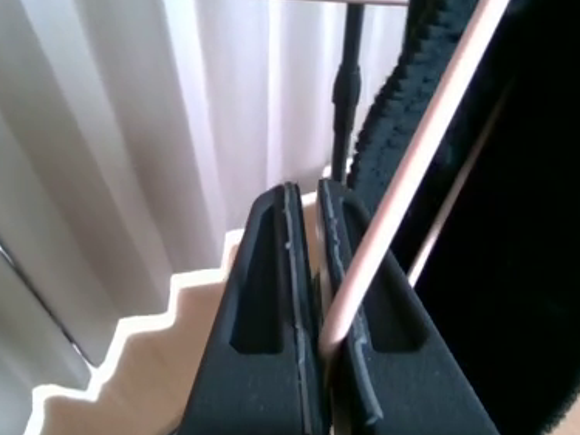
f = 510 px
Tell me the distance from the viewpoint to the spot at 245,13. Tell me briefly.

The camera sees the spot at 245,13 at a depth of 0.876 m.

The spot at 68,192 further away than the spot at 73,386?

No

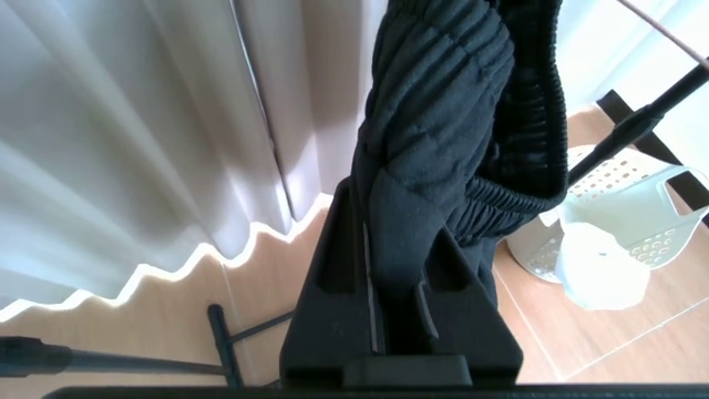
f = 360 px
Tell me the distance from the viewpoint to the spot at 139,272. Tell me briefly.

The camera sees the spot at 139,272 at a depth of 1.129 m.

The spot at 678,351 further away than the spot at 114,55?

Yes

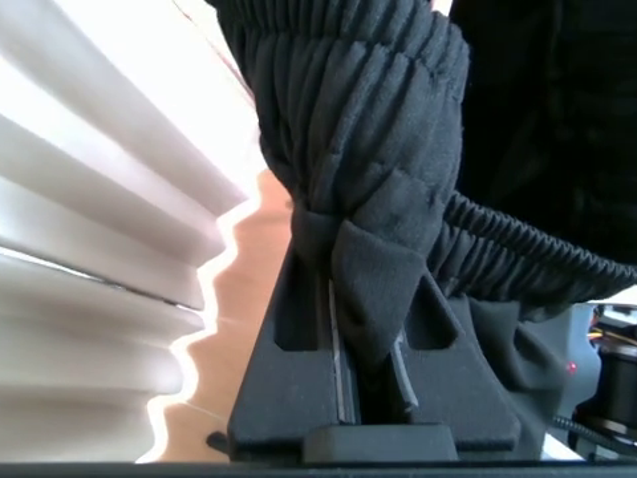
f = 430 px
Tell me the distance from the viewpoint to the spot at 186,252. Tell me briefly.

The camera sees the spot at 186,252 at a depth of 1.178 m.

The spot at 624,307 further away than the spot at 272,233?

No

